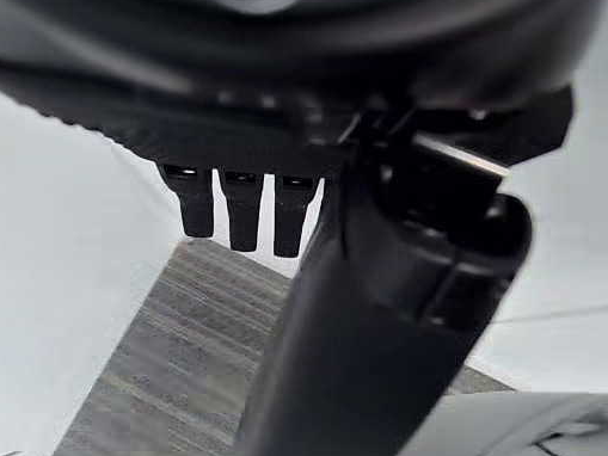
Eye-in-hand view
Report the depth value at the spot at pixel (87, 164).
About 41.7 cm
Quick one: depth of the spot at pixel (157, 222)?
About 62.3 cm
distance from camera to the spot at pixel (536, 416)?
About 9.6 cm
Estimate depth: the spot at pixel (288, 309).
About 6.7 cm
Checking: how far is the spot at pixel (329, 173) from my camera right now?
About 7.4 cm
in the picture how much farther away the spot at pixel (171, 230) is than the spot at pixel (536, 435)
About 59.2 cm
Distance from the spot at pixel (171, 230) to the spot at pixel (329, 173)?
About 66.2 cm
